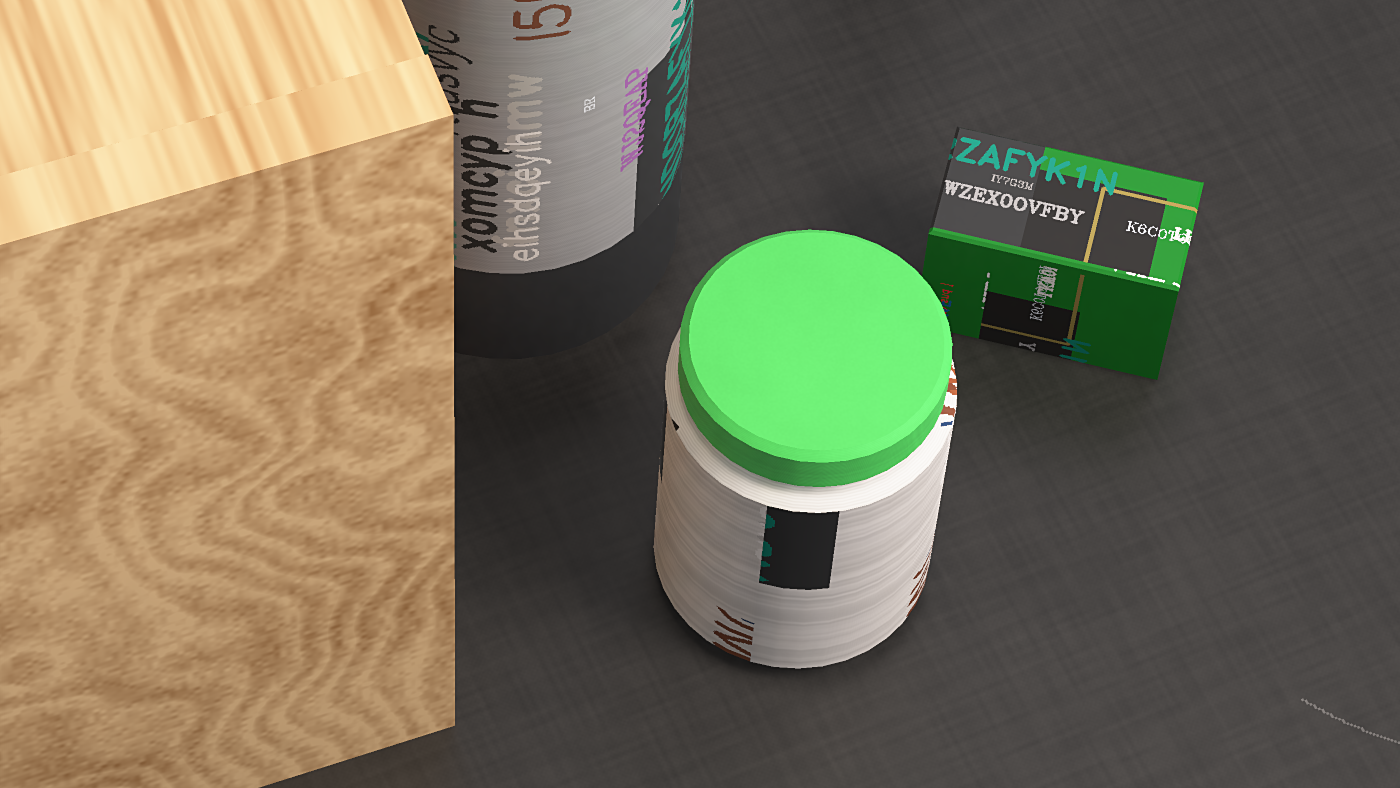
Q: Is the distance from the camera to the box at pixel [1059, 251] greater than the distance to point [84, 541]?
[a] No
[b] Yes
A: b
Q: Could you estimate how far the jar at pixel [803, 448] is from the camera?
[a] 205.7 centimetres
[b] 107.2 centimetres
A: b
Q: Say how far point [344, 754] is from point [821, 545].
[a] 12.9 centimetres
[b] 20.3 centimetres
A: a
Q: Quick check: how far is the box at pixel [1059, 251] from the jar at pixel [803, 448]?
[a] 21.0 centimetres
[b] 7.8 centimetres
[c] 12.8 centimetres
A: c
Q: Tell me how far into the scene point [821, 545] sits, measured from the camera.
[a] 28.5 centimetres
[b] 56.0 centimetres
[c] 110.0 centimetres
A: c
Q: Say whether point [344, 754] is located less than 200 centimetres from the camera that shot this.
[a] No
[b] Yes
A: b
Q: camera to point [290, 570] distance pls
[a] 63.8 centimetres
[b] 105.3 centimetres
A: b
